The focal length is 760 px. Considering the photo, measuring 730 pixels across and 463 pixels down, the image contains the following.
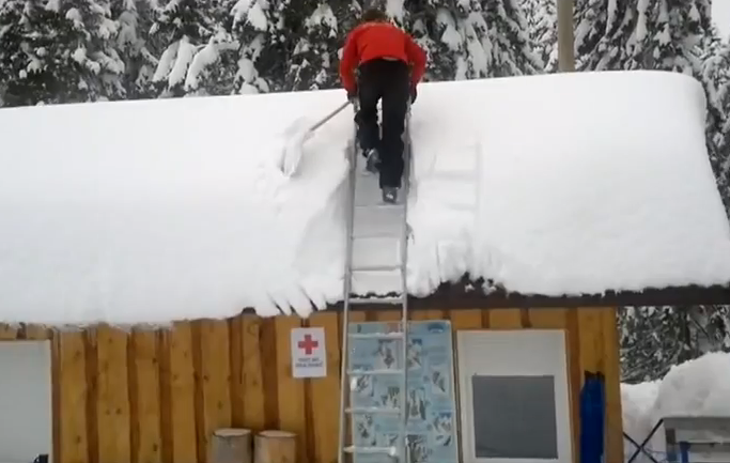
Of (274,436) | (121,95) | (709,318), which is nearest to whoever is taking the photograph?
(274,436)

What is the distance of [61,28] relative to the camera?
1571cm

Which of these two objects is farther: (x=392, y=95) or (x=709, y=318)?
(x=709, y=318)

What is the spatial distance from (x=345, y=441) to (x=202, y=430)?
4.04 ft

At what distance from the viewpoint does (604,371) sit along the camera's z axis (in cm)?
604

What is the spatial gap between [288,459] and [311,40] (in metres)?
9.59

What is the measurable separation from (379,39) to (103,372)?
12.0 ft

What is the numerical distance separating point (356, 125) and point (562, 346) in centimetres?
257

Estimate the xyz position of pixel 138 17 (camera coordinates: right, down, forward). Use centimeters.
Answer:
(-533, -503, 1798)

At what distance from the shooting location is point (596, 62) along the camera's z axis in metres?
14.8

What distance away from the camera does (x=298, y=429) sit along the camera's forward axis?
20.7 feet

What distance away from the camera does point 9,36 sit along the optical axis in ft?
50.1

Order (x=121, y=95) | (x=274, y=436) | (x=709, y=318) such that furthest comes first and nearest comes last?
(x=121, y=95) → (x=709, y=318) → (x=274, y=436)

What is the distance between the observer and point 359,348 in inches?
239

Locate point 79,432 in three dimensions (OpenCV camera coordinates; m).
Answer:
(-2.44, 1.72, 6.54)

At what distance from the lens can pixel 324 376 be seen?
247 inches

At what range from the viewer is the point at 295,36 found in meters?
14.3

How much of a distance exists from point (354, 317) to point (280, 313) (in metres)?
0.78

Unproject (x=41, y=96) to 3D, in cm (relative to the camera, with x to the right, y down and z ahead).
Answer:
(-658, -274, 1552)

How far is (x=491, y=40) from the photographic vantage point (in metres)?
15.4

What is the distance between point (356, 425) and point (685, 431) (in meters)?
2.82

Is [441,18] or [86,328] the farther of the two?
[441,18]
